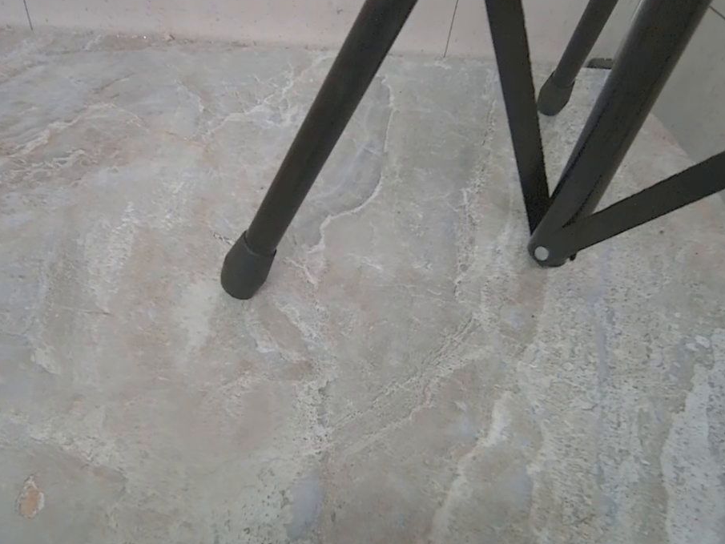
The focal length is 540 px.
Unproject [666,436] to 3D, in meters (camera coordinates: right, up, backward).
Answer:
(0.118, -0.061, -0.215)

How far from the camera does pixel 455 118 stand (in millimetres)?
356

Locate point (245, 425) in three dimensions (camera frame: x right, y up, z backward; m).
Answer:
(-0.043, -0.053, -0.192)

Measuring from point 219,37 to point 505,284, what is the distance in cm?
29.3

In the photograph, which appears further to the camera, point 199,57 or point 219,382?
point 199,57

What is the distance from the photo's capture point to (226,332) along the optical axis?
217mm

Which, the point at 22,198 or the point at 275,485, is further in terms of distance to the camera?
the point at 22,198

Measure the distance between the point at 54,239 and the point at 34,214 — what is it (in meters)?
0.020

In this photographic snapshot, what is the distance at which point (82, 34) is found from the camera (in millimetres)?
369

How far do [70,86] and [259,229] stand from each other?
0.199 meters

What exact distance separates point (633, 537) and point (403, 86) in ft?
0.937

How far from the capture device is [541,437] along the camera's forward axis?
0.206m

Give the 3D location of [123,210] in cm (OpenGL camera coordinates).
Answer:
(-11.7, 2.7, -25.8)

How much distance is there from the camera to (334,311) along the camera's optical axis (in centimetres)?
23.3

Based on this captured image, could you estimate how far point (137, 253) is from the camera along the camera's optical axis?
0.787 ft

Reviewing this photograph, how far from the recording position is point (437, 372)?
0.219 meters

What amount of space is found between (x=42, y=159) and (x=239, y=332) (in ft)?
0.491

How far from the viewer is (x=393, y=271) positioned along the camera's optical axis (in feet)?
0.832

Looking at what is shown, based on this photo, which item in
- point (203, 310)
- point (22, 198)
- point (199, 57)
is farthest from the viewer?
point (199, 57)

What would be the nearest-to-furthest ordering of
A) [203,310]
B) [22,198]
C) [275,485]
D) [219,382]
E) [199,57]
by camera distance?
[275,485], [219,382], [203,310], [22,198], [199,57]

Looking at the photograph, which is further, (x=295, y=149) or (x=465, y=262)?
(x=465, y=262)

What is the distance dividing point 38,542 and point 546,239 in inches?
8.85

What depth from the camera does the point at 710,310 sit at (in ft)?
0.876
